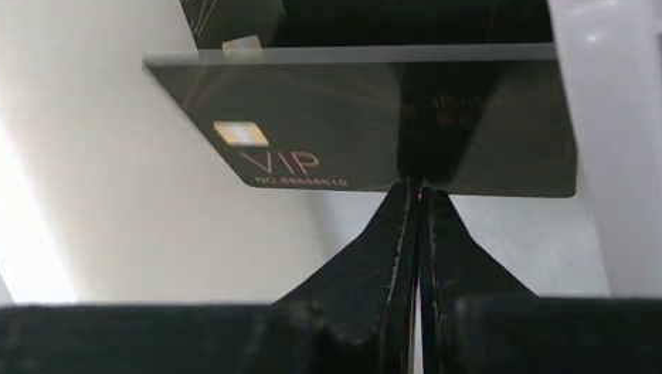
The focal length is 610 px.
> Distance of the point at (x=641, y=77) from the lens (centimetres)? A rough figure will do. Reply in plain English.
The point at (x=641, y=77) sits 6 centimetres from the camera.
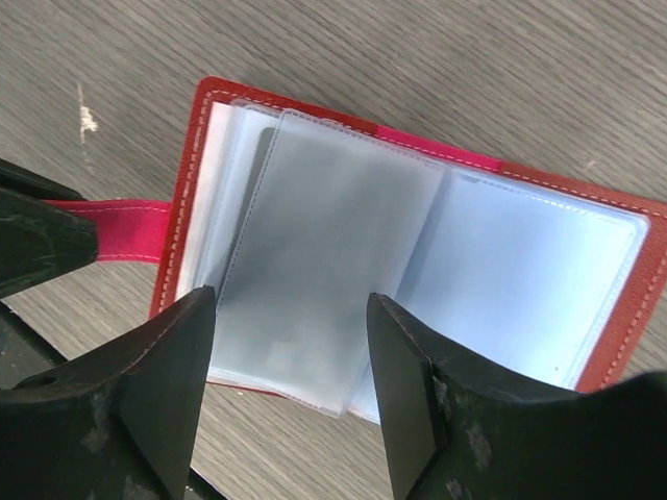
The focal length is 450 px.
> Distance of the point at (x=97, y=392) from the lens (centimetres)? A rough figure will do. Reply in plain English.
The point at (x=97, y=392) sits 7 centimetres from the camera.
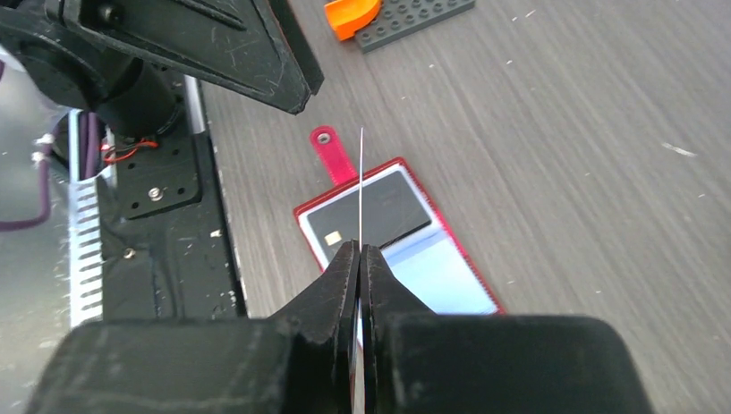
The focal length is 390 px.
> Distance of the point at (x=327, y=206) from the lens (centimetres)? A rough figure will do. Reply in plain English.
The point at (x=327, y=206) sits 31 centimetres from the camera.
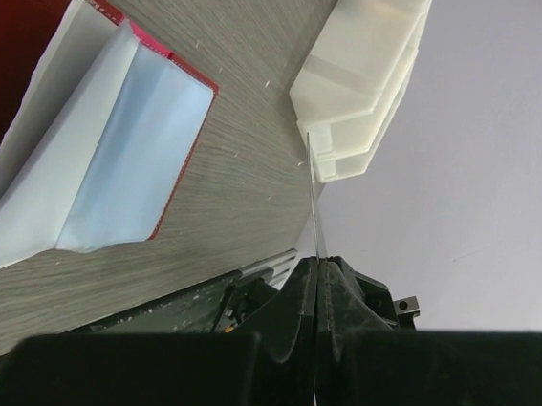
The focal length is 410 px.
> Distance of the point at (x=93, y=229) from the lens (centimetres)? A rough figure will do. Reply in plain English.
The point at (x=93, y=229) sits 20 centimetres from the camera.
